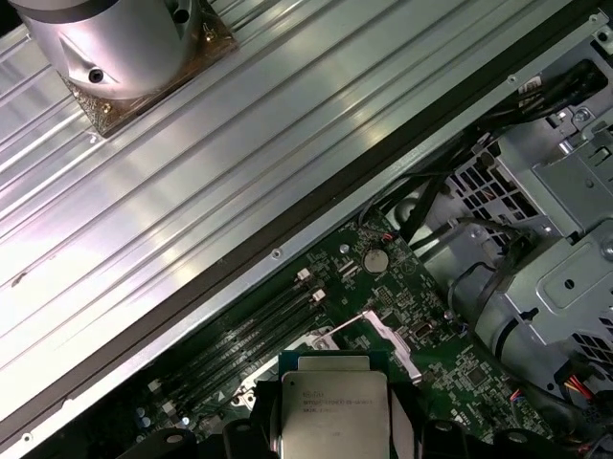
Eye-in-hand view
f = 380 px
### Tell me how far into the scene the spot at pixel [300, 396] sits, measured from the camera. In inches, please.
6

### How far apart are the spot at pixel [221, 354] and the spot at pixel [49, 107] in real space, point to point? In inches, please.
12

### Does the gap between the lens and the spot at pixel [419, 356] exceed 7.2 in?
Yep.

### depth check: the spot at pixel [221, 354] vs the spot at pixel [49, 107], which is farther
spot at pixel [49, 107]

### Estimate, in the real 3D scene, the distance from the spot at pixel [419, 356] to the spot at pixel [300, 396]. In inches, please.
7

